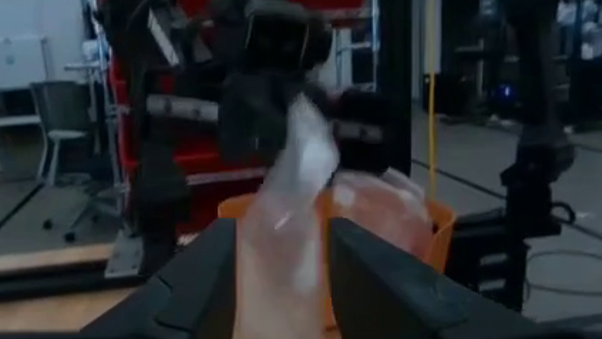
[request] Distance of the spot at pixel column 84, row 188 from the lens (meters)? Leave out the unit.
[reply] 2.842
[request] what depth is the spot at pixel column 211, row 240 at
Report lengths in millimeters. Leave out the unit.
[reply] 89
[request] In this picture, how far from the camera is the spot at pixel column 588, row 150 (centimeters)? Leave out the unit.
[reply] 460.3
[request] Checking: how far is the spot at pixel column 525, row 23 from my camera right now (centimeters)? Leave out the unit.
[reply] 70.6
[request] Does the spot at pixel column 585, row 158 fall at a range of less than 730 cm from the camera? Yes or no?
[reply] yes
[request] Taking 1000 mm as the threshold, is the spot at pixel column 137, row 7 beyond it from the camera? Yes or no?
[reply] no
